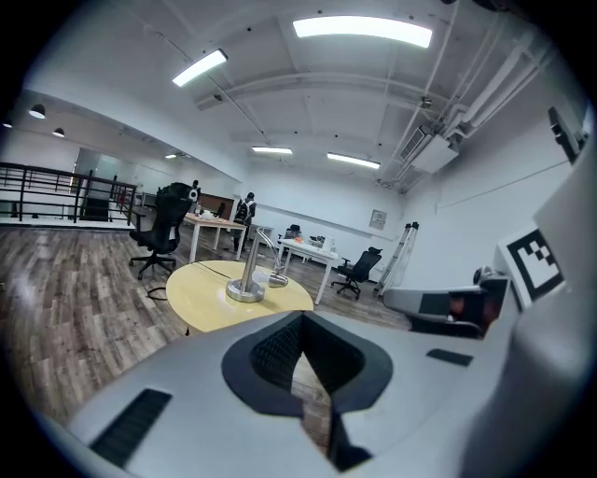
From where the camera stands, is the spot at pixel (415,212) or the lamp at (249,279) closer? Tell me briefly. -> The lamp at (249,279) is nearer.
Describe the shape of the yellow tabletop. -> Round, with a curved edge
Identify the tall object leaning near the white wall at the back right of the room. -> It is a ladder.
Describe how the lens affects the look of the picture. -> The wide fisheye lens bends straight lines and leaves the corners of the picture dark.
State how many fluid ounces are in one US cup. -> 8 fluid ounces
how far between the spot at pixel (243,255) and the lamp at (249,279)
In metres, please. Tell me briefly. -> Estimated: 3.05 m.
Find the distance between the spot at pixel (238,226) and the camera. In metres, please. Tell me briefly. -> 2.52 m, roughly.
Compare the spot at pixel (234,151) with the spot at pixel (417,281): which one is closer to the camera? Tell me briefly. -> The closer one is the spot at pixel (417,281).
